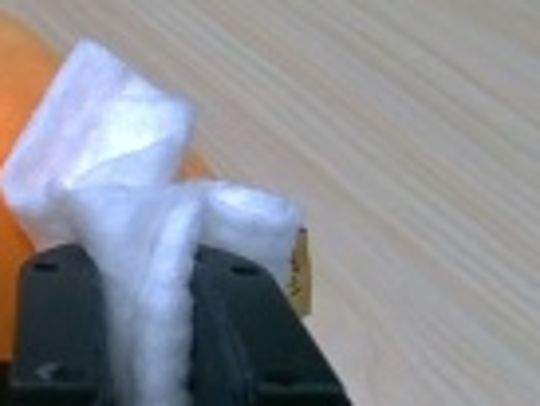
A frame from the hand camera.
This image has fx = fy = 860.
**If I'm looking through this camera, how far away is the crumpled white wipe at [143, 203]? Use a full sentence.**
By my estimate, the crumpled white wipe at [143, 203] is 10.3 cm from the camera.

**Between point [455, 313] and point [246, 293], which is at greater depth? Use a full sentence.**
Out of point [455, 313] and point [246, 293], the one further from the camera is point [455, 313].

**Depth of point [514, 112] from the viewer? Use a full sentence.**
The estimated depth of point [514, 112] from the camera is 31.5 cm.

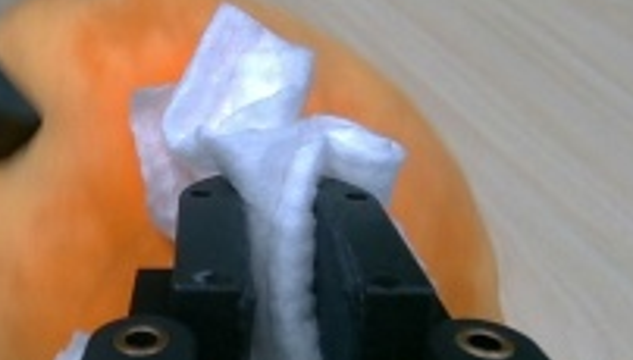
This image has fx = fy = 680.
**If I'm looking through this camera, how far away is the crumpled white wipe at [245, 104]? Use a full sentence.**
By my estimate, the crumpled white wipe at [245, 104] is 11.5 cm from the camera.

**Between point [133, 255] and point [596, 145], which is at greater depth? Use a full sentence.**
Out of point [133, 255] and point [596, 145], the one further from the camera is point [596, 145].

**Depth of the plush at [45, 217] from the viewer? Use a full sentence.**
The estimated depth of the plush at [45, 217] from the camera is 10.4 cm.

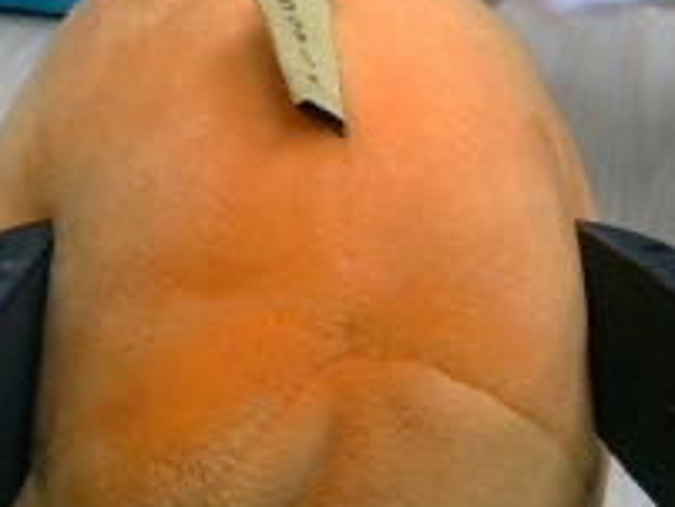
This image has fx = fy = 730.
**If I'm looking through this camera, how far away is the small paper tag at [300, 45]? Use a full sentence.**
By my estimate, the small paper tag at [300, 45] is 7.5 cm from the camera.

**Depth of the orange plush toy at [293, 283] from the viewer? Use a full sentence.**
The estimated depth of the orange plush toy at [293, 283] from the camera is 7.0 cm.

